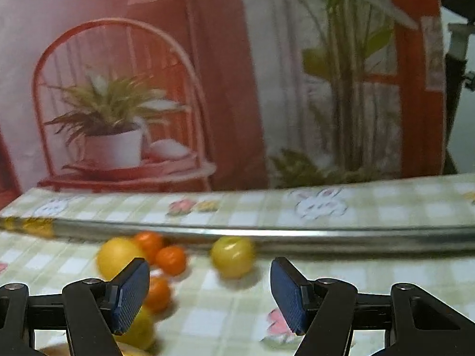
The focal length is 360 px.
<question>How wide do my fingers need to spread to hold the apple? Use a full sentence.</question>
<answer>Measured across, the apple comes to 45 millimetres.</answer>
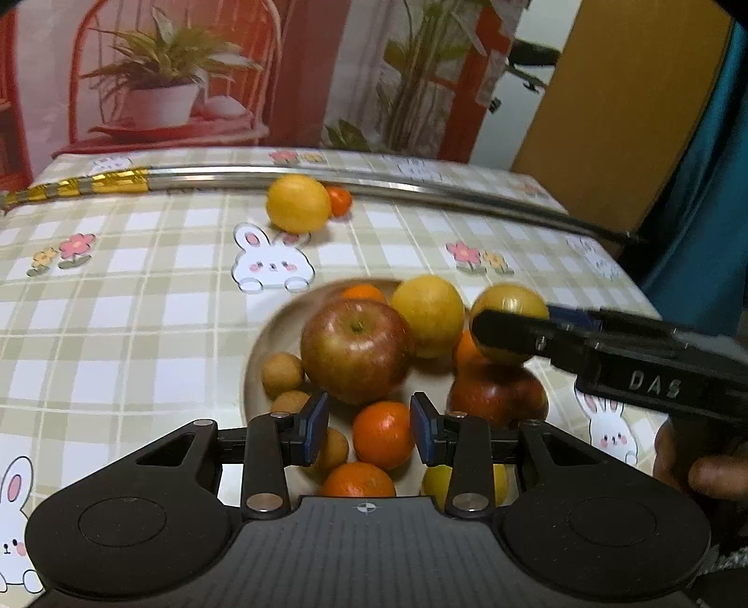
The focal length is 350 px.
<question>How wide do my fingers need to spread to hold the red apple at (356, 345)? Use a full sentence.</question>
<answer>Measured across, the red apple at (356, 345) comes to 61 millimetres.</answer>
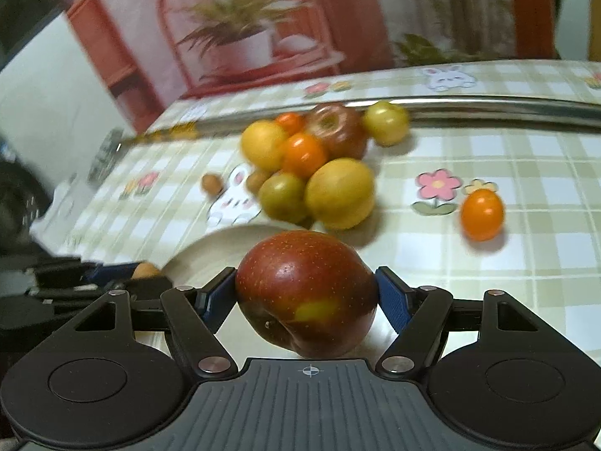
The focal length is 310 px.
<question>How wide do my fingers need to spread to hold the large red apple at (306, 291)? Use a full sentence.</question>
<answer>Measured across, the large red apple at (306, 291) comes to 59 millimetres.</answer>
